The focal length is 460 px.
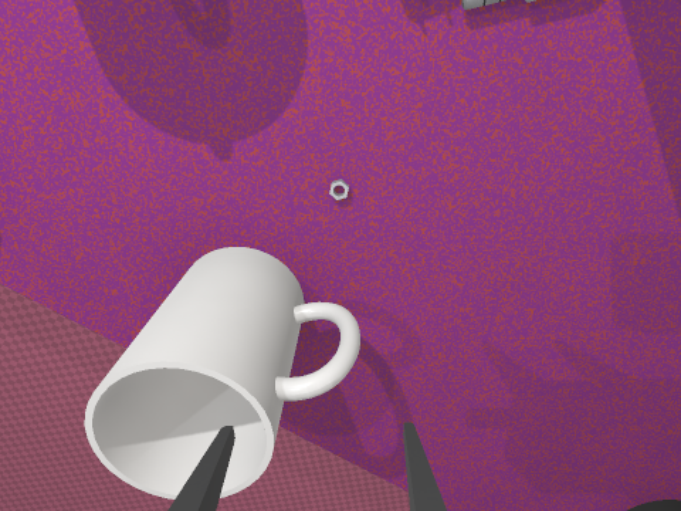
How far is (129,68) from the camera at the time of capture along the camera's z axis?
239 mm

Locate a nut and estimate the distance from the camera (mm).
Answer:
[336, 195], 257 mm

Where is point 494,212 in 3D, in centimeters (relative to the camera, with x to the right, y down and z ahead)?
(8.9, -2.5, 26.0)

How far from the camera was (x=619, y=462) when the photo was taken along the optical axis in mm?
337

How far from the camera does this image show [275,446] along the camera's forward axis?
162.6cm

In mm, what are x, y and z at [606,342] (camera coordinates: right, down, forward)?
(176, 58, 294)

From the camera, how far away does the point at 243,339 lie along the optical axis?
202mm

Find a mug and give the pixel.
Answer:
[224,341]

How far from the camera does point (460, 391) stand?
315 millimetres

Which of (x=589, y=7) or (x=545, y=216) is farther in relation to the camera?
(x=545, y=216)

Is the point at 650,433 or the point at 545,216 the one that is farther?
the point at 650,433

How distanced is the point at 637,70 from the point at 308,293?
21.7 cm

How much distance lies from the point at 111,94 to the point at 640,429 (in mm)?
404

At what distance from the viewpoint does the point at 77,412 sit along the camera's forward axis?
159.2 centimetres

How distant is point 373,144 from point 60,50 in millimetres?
162

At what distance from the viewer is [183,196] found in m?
0.265

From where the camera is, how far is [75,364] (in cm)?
150.9

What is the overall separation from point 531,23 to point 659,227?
141 millimetres
